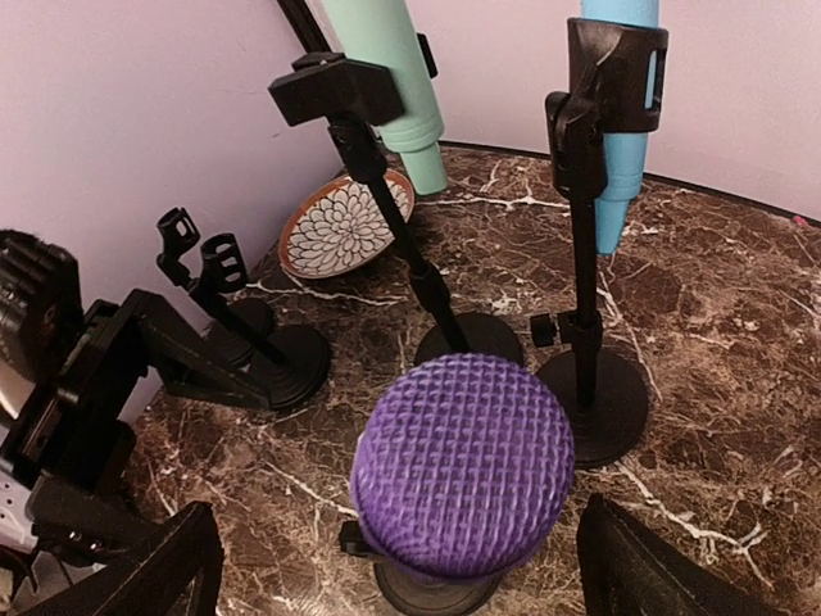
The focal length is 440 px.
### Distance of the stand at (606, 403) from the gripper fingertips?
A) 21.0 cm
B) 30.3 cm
B) 30.3 cm

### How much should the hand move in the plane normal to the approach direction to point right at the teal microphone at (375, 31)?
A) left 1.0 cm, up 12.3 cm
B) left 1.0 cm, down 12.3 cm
A) left 1.0 cm, up 12.3 cm

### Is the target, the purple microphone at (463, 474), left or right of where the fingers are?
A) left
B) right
B) right

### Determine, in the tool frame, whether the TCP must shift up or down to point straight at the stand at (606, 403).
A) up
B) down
B) down

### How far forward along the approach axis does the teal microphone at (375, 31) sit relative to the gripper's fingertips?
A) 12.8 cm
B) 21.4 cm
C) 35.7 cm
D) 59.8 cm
A) 12.8 cm

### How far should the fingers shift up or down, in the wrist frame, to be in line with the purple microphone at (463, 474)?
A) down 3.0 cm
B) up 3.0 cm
B) up 3.0 cm

